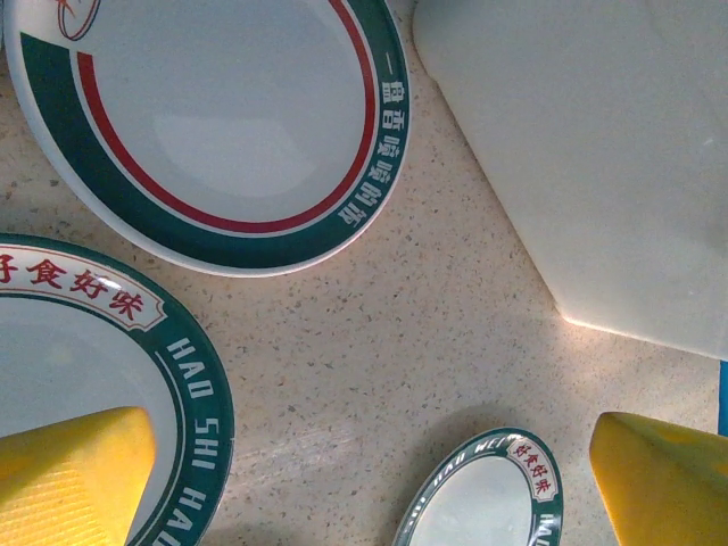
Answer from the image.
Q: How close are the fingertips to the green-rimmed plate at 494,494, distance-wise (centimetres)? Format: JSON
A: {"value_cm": 29.7}
